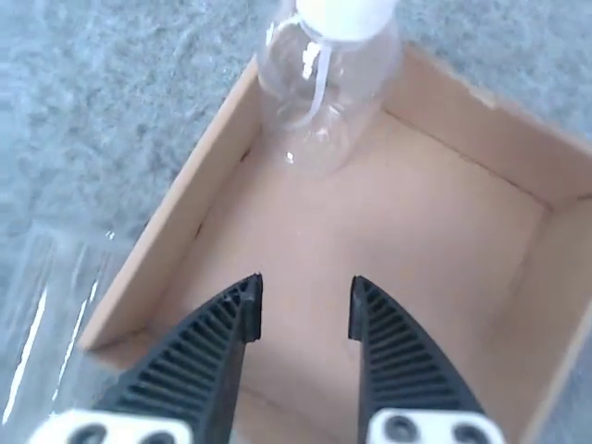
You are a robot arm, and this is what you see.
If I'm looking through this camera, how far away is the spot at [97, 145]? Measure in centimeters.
21 centimeters

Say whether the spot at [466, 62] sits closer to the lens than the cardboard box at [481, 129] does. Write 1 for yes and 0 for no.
0

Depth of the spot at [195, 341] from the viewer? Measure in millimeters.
101 millimeters

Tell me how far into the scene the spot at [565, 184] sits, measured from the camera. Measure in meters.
0.20 meters

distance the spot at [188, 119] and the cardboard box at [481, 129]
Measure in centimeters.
14 centimeters

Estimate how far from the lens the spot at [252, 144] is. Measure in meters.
0.21 meters

